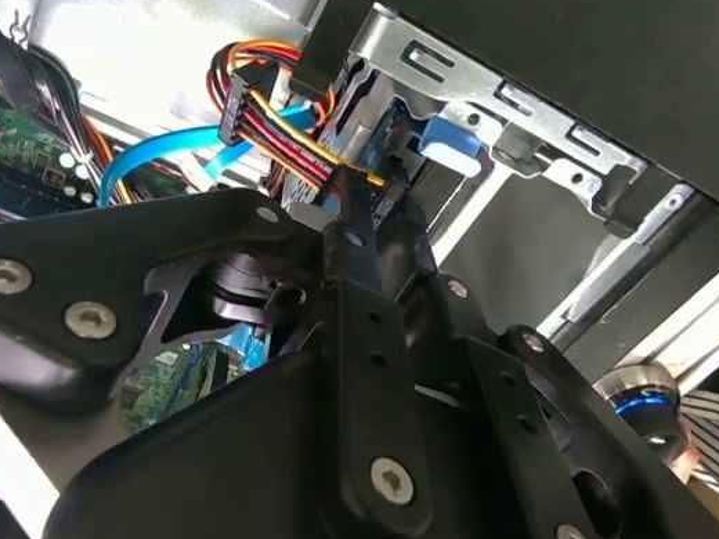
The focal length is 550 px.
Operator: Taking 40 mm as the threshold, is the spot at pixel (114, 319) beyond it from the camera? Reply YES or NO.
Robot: YES
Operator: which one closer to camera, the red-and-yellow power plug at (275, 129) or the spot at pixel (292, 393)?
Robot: the spot at pixel (292, 393)
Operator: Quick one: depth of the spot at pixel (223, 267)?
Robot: ~102 mm
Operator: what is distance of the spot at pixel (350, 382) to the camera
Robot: ~75 mm
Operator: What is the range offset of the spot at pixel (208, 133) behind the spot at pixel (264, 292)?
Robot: ~68 mm
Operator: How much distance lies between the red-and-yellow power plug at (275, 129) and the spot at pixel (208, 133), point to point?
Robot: ~37 mm
